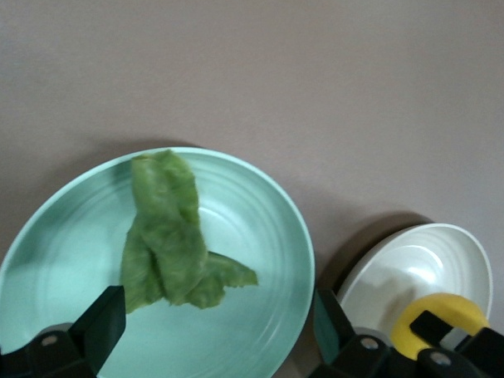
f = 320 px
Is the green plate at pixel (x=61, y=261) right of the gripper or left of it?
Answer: left
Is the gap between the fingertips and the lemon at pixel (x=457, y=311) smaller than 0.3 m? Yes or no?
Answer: yes
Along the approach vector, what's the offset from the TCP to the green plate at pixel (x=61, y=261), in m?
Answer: 0.021 m
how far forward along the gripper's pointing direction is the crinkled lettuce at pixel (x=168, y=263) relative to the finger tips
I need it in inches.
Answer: 1.1 in
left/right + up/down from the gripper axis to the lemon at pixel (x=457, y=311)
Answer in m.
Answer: 0.173 m right, then 0.041 m down
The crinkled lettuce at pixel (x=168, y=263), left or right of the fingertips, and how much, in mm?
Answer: 32 mm left
